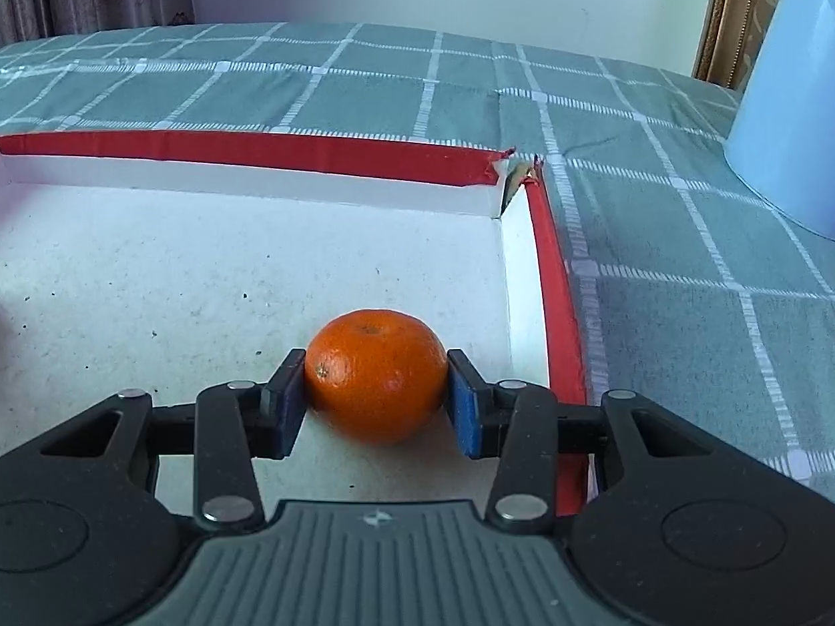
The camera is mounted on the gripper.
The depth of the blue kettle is 256 mm.
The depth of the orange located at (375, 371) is 116 mm.
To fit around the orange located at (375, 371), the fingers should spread 35 mm.
